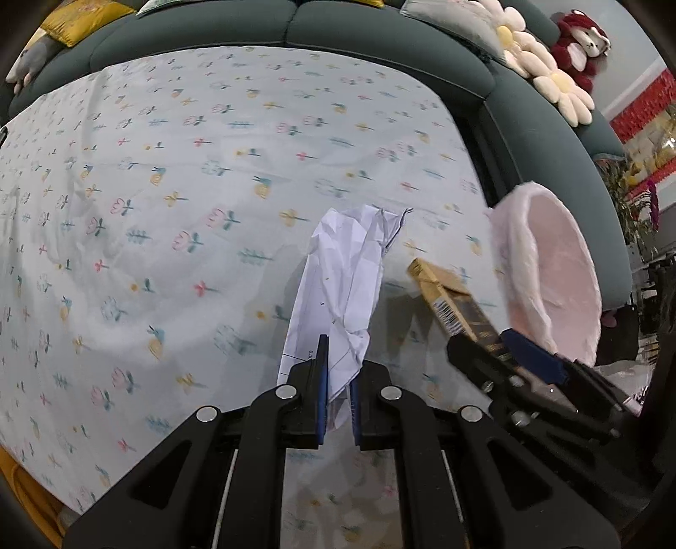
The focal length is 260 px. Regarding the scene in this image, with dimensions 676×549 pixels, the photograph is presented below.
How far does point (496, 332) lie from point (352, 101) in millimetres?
269

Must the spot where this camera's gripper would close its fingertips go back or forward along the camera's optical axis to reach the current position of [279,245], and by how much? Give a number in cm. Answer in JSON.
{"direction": "forward", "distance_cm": 4.5}

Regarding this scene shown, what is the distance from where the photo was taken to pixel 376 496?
0.442 feet

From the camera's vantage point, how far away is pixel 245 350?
14.9 cm

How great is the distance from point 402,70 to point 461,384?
2.697 ft

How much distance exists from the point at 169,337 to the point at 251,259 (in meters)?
0.077

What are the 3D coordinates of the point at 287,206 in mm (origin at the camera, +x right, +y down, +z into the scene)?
(-38, -50, 186)

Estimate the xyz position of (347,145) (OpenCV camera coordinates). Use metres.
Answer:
(0.008, -0.120, 0.220)

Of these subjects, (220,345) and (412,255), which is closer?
(220,345)

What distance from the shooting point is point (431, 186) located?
0.229m

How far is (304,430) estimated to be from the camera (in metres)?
0.065

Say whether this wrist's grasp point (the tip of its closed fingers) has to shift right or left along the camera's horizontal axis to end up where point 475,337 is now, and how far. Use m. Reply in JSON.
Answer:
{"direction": "right", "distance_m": 0.077}

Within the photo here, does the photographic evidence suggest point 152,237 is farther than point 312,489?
Yes

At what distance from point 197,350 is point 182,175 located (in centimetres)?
13.8

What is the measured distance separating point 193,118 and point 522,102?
3.110 feet

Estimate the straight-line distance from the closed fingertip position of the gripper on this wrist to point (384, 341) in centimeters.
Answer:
5.4

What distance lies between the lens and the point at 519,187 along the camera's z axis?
0.232 m

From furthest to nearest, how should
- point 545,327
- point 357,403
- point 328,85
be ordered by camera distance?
1. point 328,85
2. point 545,327
3. point 357,403

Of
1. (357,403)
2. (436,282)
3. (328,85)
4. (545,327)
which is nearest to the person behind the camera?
(357,403)

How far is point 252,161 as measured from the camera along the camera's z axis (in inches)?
7.54

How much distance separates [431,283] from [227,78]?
0.310 meters

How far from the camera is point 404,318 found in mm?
181

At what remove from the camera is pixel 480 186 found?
0.832 feet

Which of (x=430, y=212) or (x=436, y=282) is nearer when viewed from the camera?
(x=436, y=282)

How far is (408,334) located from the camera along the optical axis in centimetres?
17.9

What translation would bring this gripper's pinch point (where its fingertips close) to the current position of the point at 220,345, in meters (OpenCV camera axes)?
(-0.074, 0.010, 0.015)

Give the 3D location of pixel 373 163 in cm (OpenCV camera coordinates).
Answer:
(3.1, -10.0, 22.0)
